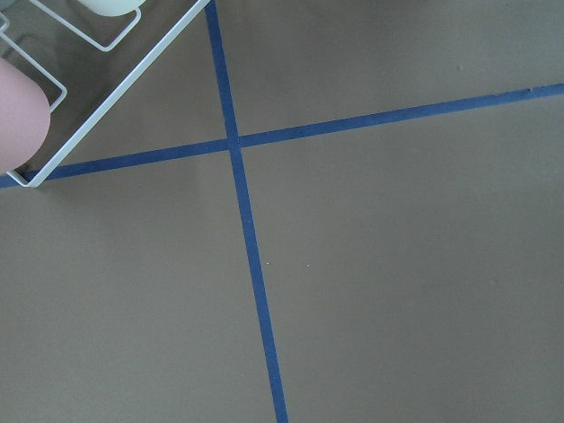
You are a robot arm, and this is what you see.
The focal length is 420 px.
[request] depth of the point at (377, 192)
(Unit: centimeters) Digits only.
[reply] 36.4
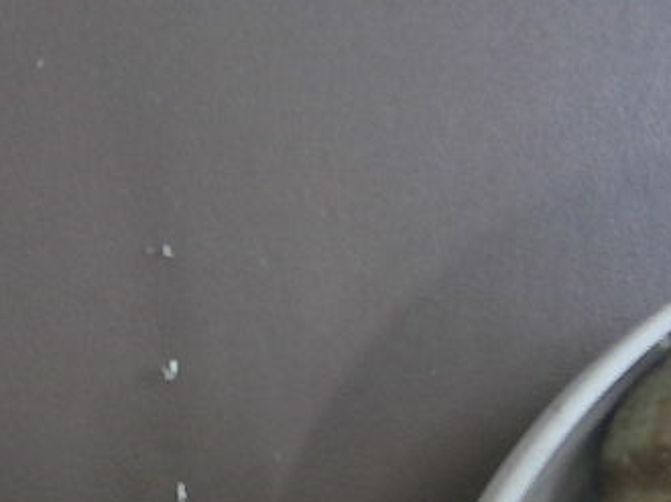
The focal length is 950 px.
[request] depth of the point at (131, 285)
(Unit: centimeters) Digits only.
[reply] 14.6
